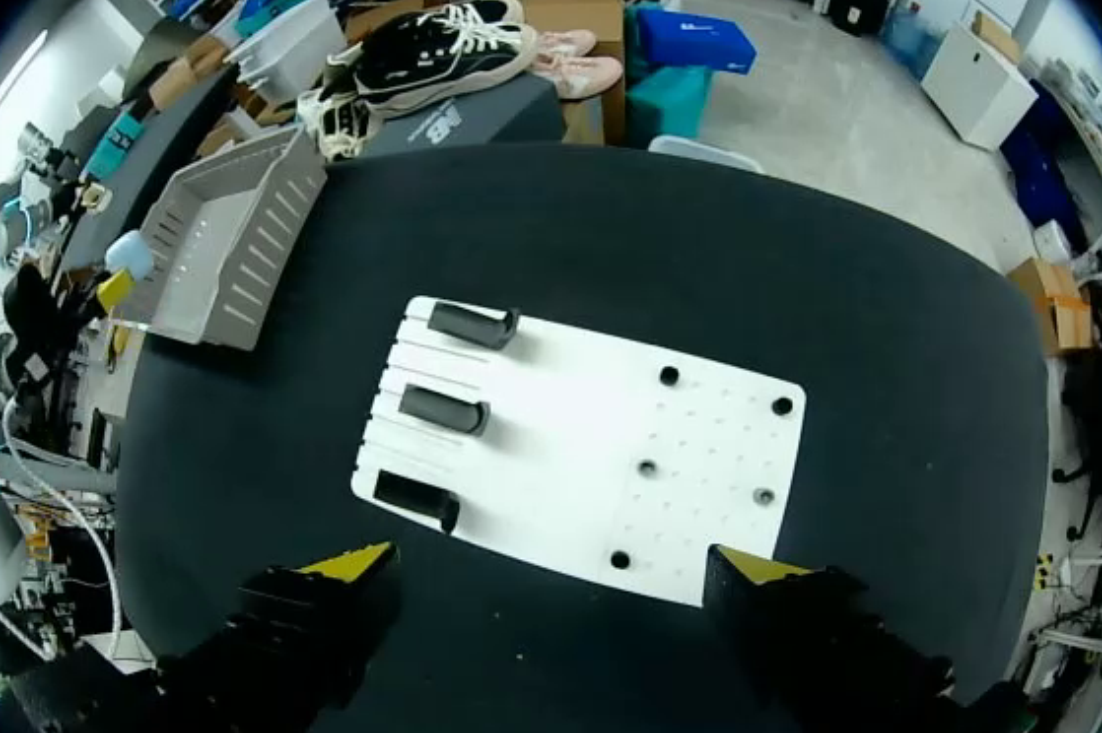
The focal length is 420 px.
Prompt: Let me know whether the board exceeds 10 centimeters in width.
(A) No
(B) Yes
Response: B

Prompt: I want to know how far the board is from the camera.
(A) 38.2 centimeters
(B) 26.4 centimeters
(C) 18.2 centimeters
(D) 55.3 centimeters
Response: B

